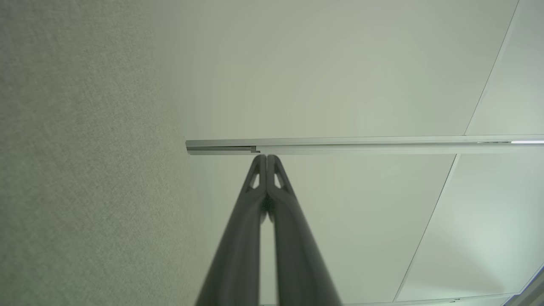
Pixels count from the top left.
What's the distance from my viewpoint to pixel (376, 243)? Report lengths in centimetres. Pixel (376, 243) sits about 90.1 cm away.
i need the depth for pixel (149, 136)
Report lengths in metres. Roughly 0.275 m.
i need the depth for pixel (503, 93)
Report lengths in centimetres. I'd say 62.6 cm.
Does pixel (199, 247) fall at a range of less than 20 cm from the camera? No.
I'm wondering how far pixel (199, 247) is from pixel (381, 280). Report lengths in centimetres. Somewhere around 105.0 cm.
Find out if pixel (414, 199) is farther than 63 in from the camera No.
